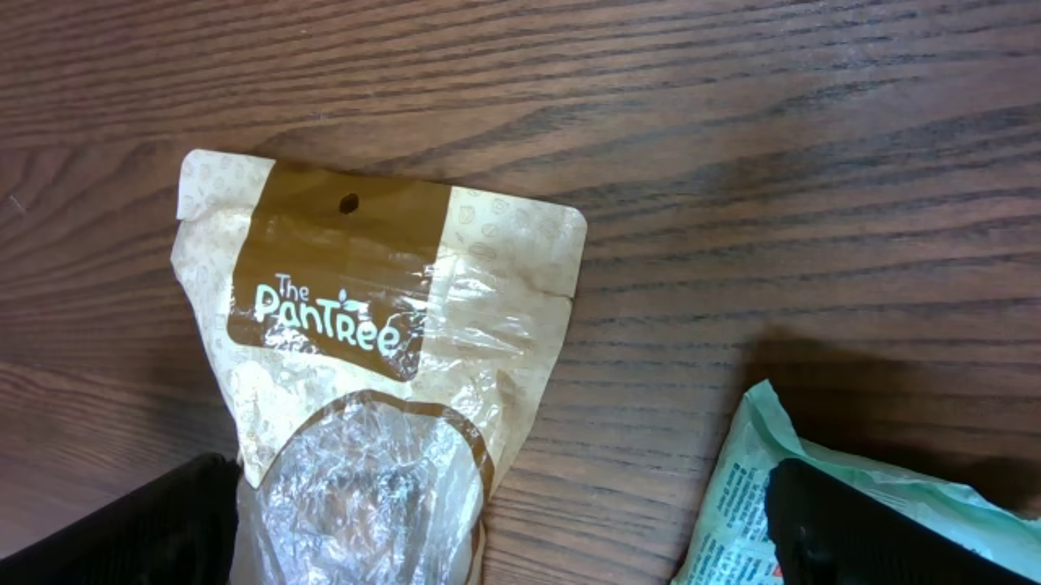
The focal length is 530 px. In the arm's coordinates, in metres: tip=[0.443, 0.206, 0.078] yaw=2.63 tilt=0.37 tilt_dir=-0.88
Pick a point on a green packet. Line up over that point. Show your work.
Green packet: pixel (732, 558)
Spot straight below the gripper: (606, 327)
Error right in the picture ≈ 0.044 m
Error up in the picture ≈ -0.056 m
Picture right, in the arm's axes = (cos(yaw), sin(yaw)) = (cos(2.63), sin(2.63)) = (-0.872, 0.490)
Picture up, in the arm's axes = (-sin(yaw), cos(yaw)) = (-0.490, -0.872)
Move = error right × picture right + error up × picture up = 0.044 × (-0.872, 0.490) + (-0.056) × (-0.490, -0.872) = (-0.011, 0.070) m
Goal = tip + move = (0.443, 0.206) + (-0.011, 0.070) = (0.432, 0.276) m
Length of the move = √((-0.011)² + 0.070²) = 0.071 m
Lined up before the move (within 0.02 m)? 0.071 ≥ 0.02, so no
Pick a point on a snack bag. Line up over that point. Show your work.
Snack bag: pixel (381, 286)
Spot straight below the gripper: (606, 327)
Error right in the picture ≈ -0.069 m
Error up in the picture ≈ 0.013 m
Picture right, in the arm's axes = (cos(yaw), sin(yaw)) = (cos(2.63), sin(2.63)) = (-0.872, 0.490)
Picture up, in the arm's axes = (-sin(yaw), cos(yaw)) = (-0.490, -0.872)
Move = error right × picture right + error up × picture up = -0.069 × (-0.872, 0.490) + 0.013 × (-0.490, -0.872) = (0.054, -0.045) m
Goal = tip + move = (0.443, 0.206) + (0.054, -0.045) = (0.497, 0.161) m
Length of the move = √(0.054² + (-0.045)²) = 0.070 m
Lined up before the move (within 0.02 m)? 0.070 ≥ 0.02, so no
